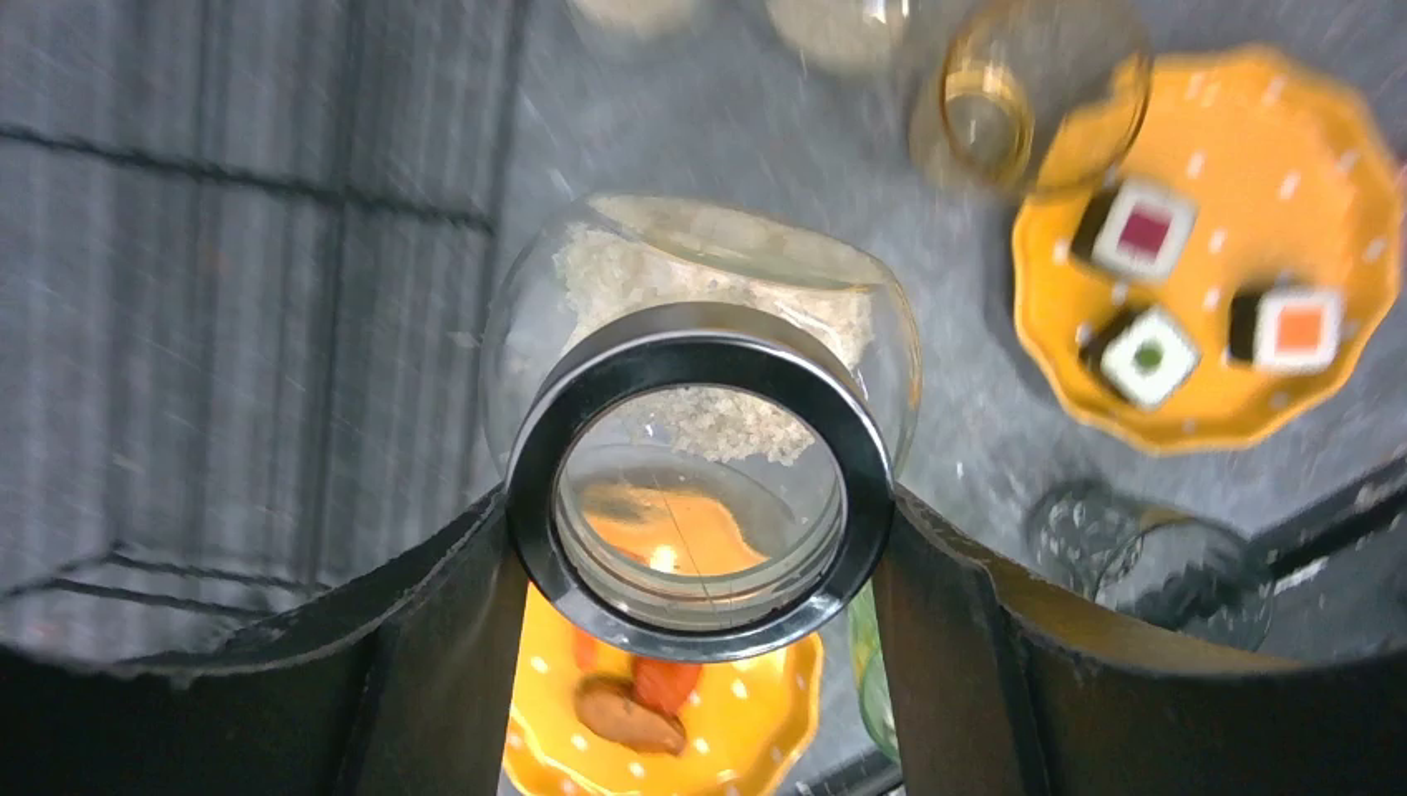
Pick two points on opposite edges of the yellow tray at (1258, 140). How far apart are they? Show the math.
Physical size ≈ 20.0 cm
Edges: (1072, 414), (1362, 103)
Size in the image = √((1362 - 1072)² + (414 - 103)²) = 425 px
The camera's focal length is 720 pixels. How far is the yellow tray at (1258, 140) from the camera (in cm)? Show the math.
Distance from the camera = focal length × physical size / size in the image = 720 × 20.0 / 425 = 33.9 cm
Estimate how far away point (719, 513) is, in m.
0.13
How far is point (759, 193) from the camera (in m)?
0.37
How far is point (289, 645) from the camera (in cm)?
6.5
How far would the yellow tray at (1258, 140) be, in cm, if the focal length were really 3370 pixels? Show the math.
Distance from the camera = focal length × physical size / size in the image = 3370 × 20.0 / 425 = 158.6 cm
